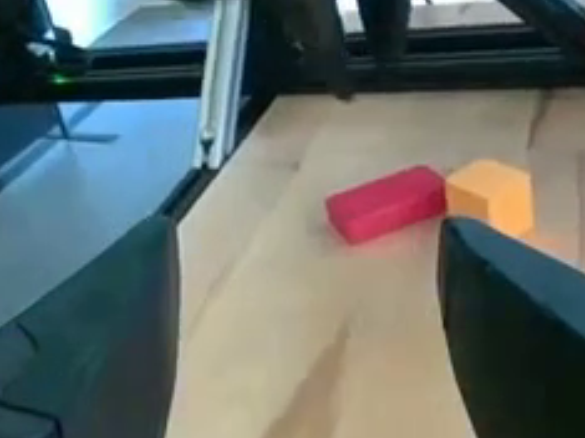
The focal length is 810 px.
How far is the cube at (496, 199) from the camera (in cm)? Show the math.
True size ≈ 4.0 cm
Opposite edges: (446, 199), (533, 199)
Size in pixels = 533 - 446 = 87 px
Depth = focal length * true size / size in pixels = 810 * 4.0 / 87 = 37.2 cm
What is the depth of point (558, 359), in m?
0.073
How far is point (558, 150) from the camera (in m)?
0.459
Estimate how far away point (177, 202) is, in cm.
48.9
